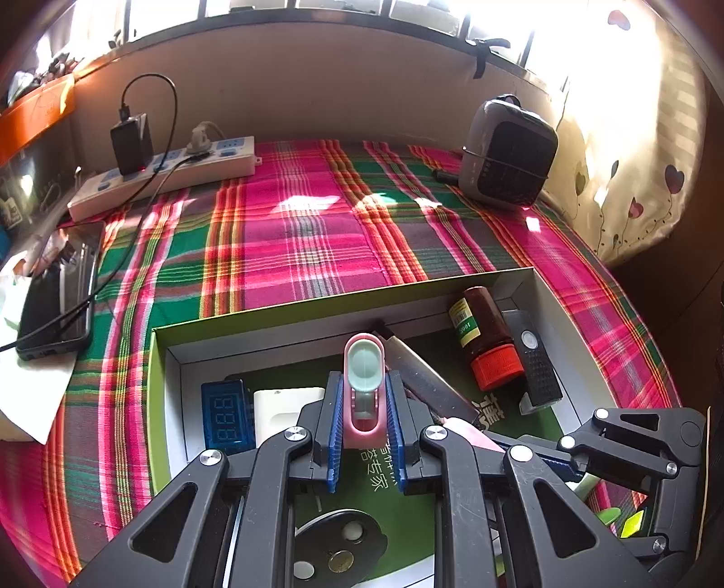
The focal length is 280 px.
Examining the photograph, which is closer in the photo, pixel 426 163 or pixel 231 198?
pixel 231 198

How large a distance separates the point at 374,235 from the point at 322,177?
11.1 centimetres

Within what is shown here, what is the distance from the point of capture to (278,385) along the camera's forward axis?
0.134 m

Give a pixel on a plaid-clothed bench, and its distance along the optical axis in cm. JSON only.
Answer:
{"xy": [311, 235], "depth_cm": 20.9}

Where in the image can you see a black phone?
(57, 299)

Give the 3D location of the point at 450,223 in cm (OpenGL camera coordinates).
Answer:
(8.9, 8.3, -25.7)

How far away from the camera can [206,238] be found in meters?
0.190

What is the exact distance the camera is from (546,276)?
0.778 ft

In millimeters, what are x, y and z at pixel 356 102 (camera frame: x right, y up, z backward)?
(-7, 317, -347)

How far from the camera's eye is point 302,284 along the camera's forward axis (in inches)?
7.03

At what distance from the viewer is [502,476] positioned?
0.201 ft

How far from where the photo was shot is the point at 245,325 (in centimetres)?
12.3

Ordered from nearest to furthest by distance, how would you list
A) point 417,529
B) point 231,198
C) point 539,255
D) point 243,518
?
point 243,518 → point 417,529 → point 231,198 → point 539,255

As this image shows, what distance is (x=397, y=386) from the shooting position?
0.343ft

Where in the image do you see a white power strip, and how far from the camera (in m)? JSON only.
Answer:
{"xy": [180, 174], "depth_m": 0.226}

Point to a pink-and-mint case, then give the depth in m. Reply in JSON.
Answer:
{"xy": [364, 385], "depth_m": 0.110}

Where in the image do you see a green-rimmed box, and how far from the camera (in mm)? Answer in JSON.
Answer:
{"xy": [155, 407], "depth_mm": 88}

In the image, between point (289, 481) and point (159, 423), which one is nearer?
point (289, 481)

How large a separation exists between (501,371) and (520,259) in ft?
0.549

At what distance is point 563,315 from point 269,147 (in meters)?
0.384

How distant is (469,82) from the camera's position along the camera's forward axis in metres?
0.334

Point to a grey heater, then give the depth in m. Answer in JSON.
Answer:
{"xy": [508, 156], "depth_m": 0.247}

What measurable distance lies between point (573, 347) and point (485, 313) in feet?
0.259
